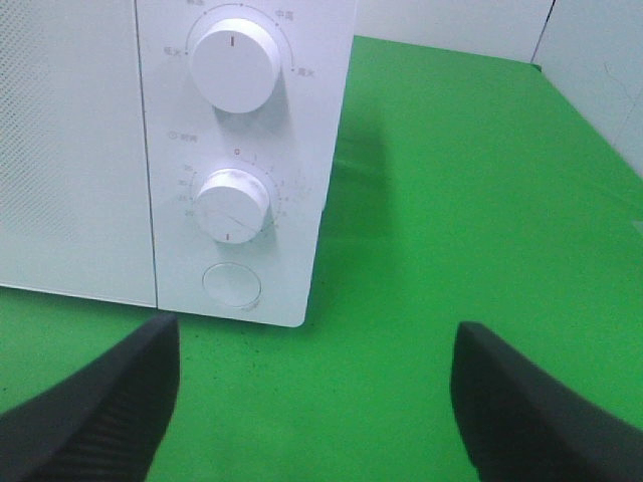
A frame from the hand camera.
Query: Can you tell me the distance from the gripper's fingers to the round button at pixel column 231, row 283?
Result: about 7.4 inches
